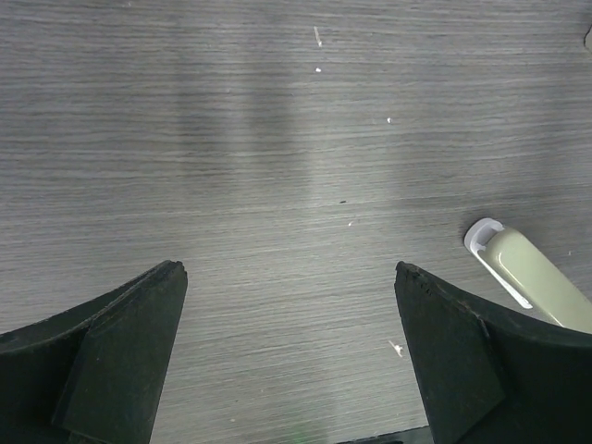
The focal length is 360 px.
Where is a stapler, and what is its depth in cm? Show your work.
Pixel: (532, 277)
Edges: (513, 297), (549, 261)
Size in the image = sqrt((549 - 513)**2 + (297 - 261)**2) = 51 px
True size ~ 3.7 cm
Distance = focal length * true size / size in the image = 360 * 3.7 / 51 = 26.1 cm
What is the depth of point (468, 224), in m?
0.274
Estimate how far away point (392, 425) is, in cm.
33.8
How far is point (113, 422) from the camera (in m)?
0.089
